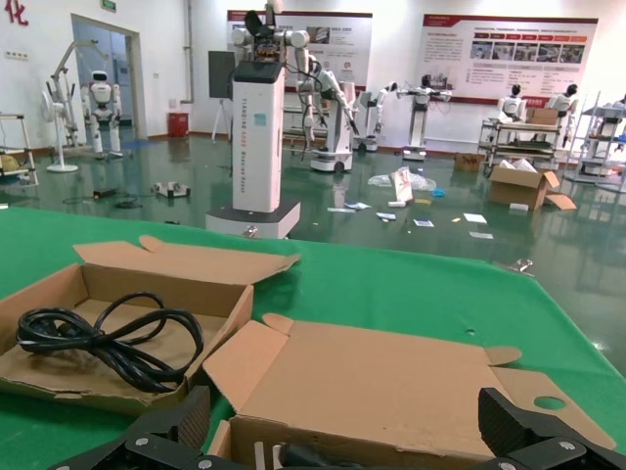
[request] Determine whether the spot at pixel <389, 31> or the spot at pixel <576, 286> is closer to the camera. Answer in a sentence.
[reply] It's the spot at pixel <576, 286>.
[request] what depth is the spot at pixel <213, 138> at
Answer in a sentence.
[reply] The camera is 7.23 metres from the spot at pixel <213, 138>.
[request] What's the depth to the spot at pixel <238, 251>? Tell me briefly.
[reply] Depth: 0.72 metres.
[request] Find the real distance, not the image one, between the spot at pixel <576, 286> and the spot at pixel <213, 138>. Tell me briefly.
[reply] Straight line: 6.31 metres.
